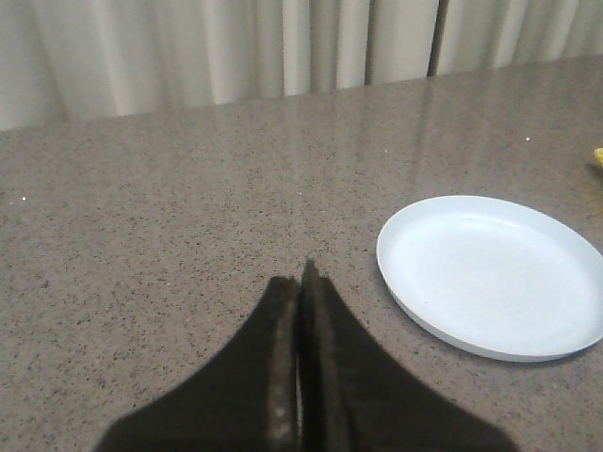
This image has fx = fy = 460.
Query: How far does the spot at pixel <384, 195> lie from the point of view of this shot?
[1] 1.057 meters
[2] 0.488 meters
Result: [2] 0.488 meters
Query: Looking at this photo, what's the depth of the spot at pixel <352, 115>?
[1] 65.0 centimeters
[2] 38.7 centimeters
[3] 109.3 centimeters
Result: [1] 65.0 centimeters
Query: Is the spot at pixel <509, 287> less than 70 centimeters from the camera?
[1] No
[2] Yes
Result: [2] Yes
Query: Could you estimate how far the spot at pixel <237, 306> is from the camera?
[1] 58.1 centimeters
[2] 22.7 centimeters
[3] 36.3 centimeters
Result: [3] 36.3 centimeters
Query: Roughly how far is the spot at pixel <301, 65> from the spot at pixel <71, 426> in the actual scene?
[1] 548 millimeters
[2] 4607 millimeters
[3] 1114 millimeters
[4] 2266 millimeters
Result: [1] 548 millimeters
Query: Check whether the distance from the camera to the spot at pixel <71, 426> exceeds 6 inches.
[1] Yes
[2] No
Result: [1] Yes
